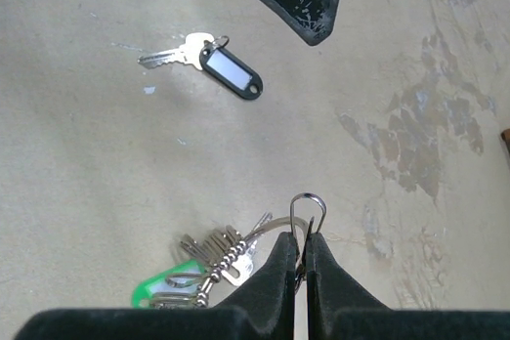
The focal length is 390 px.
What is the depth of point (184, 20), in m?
0.26
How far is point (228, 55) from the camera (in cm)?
26.4
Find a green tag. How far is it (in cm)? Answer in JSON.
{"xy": [155, 284], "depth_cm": 22.3}
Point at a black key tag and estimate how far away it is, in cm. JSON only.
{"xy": [218, 62], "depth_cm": 26.0}
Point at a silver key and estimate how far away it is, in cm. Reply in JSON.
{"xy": [188, 53], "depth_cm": 25.3}
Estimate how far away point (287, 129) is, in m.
0.28
